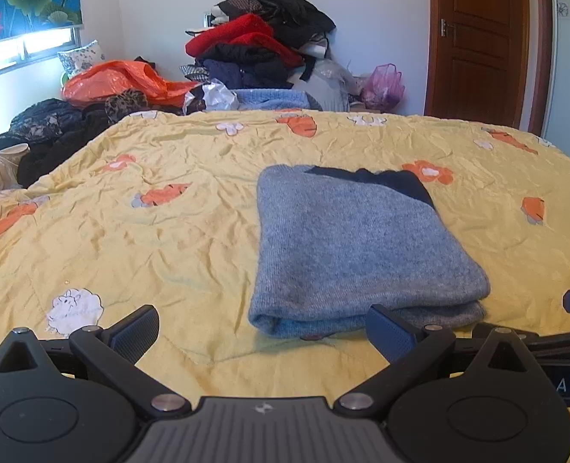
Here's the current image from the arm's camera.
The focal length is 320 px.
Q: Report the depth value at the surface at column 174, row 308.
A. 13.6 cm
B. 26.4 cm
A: B.
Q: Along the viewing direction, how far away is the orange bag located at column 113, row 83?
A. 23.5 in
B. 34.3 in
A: B.
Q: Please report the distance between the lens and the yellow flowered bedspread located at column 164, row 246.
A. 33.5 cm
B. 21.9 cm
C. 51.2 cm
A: A.
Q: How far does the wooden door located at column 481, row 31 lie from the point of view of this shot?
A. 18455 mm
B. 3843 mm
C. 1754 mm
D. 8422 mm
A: C.
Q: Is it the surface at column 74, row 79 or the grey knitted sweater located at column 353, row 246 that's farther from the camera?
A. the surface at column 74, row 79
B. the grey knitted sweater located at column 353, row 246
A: A.
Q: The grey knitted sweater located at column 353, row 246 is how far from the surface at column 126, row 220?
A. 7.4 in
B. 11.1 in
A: B.
